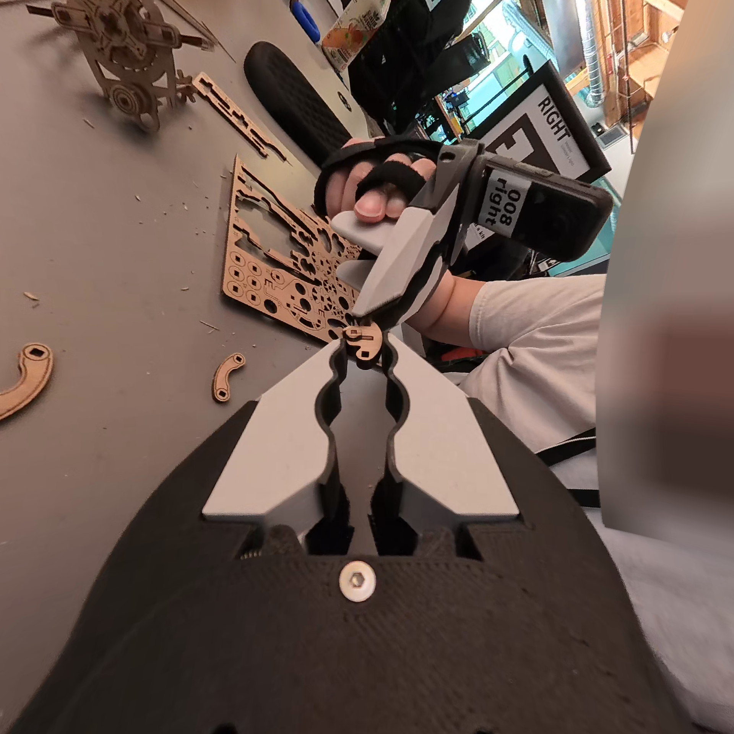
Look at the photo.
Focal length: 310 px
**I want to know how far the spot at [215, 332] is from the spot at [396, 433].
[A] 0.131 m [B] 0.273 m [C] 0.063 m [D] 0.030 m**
[A] 0.131 m

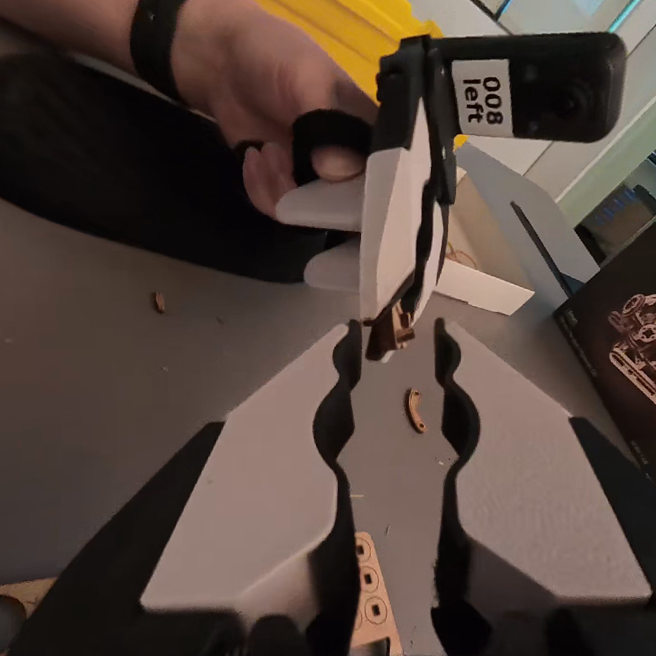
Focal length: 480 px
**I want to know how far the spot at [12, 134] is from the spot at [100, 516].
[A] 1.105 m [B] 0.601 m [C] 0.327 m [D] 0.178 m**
[D] 0.178 m

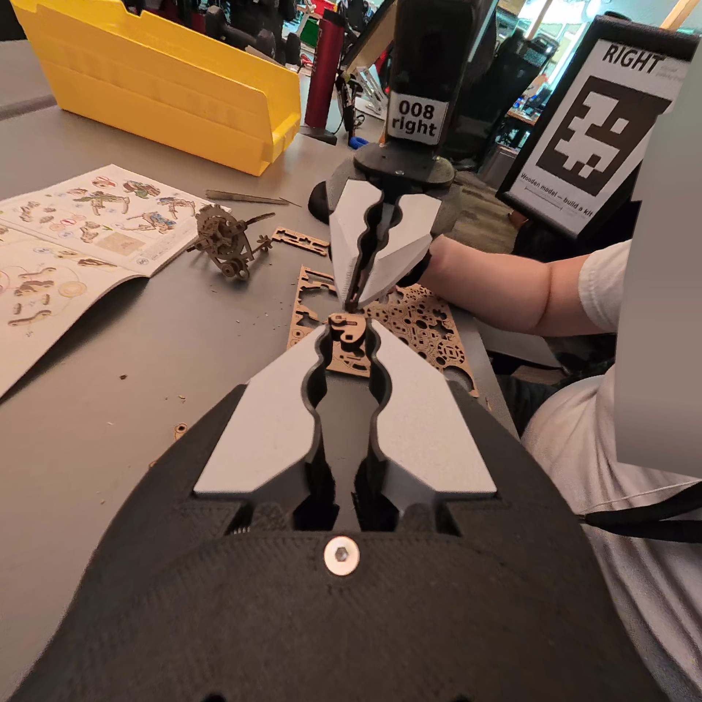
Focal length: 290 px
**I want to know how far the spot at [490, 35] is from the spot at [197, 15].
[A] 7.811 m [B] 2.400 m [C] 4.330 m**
[C] 4.330 m

